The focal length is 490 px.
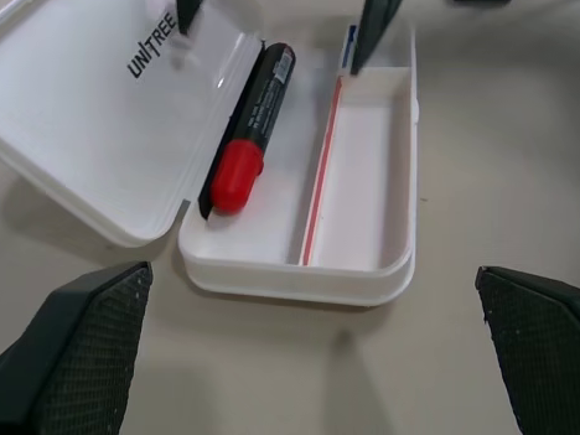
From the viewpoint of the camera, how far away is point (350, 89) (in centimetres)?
26.2

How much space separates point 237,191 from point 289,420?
0.310 ft

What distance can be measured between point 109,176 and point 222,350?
7.7 centimetres

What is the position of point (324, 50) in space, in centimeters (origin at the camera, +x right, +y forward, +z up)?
(2.1, 30.4, 10.2)

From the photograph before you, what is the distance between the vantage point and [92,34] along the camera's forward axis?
0.20m

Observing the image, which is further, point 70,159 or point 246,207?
point 246,207

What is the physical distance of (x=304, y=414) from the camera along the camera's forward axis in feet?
0.52

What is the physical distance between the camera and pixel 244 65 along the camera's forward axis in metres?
0.28

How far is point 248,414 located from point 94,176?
0.329ft

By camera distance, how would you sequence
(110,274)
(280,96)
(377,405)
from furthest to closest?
(280,96)
(377,405)
(110,274)

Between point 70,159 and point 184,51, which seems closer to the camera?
point 70,159

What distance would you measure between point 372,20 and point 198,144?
0.304ft

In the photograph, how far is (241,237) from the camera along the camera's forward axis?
208 mm

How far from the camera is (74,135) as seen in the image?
7.01 inches

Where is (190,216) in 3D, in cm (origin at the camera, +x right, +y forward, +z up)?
(-4.0, 19.6, 0.0)

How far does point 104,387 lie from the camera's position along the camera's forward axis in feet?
0.24

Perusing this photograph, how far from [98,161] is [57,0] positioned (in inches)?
2.71

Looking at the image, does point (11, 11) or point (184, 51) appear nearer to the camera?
point (11, 11)

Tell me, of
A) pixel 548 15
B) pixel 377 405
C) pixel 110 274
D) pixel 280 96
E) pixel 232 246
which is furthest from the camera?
pixel 548 15

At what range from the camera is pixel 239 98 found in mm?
254

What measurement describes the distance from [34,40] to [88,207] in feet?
0.22

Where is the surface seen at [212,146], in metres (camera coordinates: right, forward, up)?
(-0.036, 0.229, 0.033)

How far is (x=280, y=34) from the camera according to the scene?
323mm
